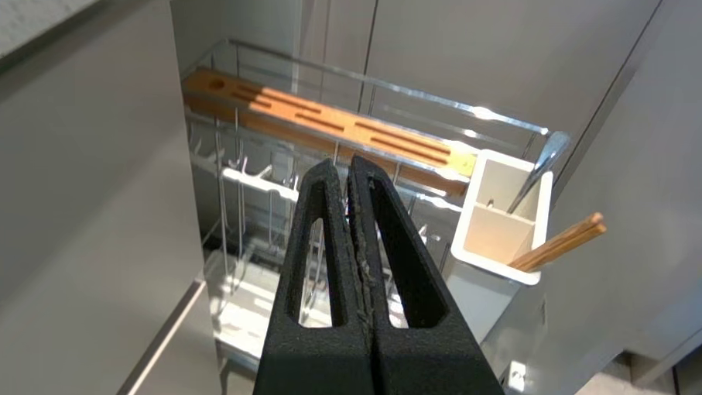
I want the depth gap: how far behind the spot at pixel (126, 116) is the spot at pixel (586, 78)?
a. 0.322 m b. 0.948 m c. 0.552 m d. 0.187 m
a
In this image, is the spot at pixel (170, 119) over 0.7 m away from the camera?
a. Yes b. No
b
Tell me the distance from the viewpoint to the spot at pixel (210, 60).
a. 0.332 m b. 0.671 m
b
